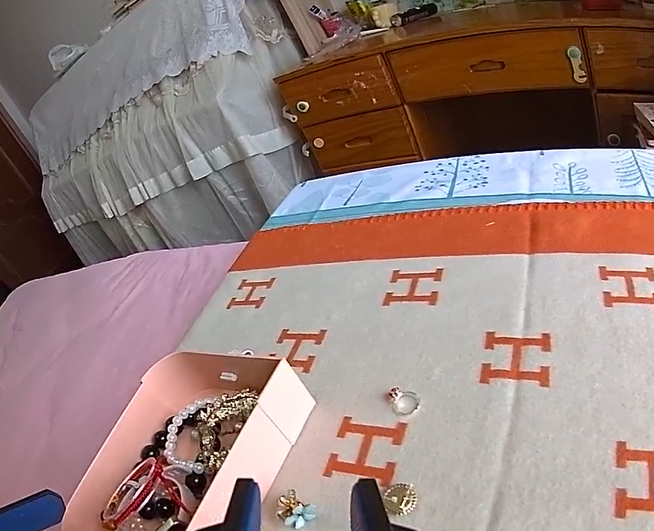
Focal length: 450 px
The difference in camera distance, the surface at <646, 150> minus the surface at <631, 468>, is 223 millimetres.
The surface at <600, 178> and the surface at <646, 150> are 97 millimetres apart.
Of the two, the surface at <446, 254> and the surface at <341, 482>, the farther is the surface at <446, 254>.
